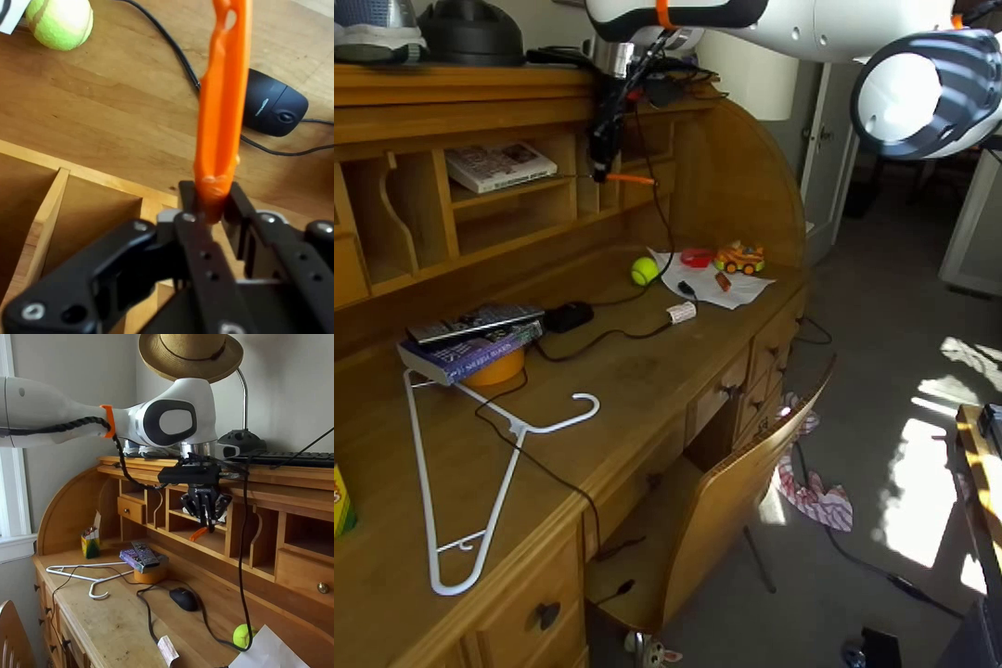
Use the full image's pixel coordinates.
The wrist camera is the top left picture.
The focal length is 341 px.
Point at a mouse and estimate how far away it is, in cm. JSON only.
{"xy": [274, 104], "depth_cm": 37.4}
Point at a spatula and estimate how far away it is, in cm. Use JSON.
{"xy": [222, 116], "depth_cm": 13.4}
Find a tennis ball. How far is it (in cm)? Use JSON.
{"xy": [60, 23], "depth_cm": 31.4}
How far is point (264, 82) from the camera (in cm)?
36.9
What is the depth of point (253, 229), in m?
0.121
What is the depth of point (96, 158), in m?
0.457
